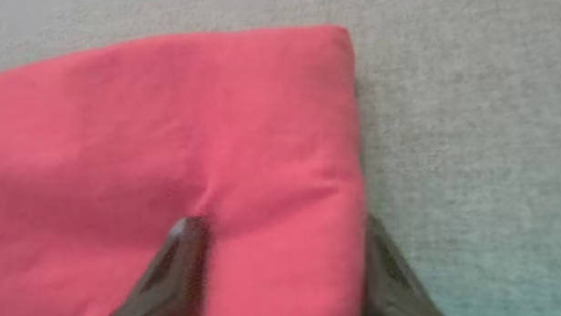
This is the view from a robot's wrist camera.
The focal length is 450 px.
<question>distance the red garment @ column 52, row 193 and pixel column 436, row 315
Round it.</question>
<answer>8 centimeters</answer>
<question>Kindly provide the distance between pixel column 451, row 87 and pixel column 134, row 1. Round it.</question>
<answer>16 centimeters</answer>
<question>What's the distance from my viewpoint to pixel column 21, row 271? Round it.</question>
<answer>9 centimeters</answer>
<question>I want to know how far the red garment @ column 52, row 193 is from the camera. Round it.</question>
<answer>10 centimeters</answer>
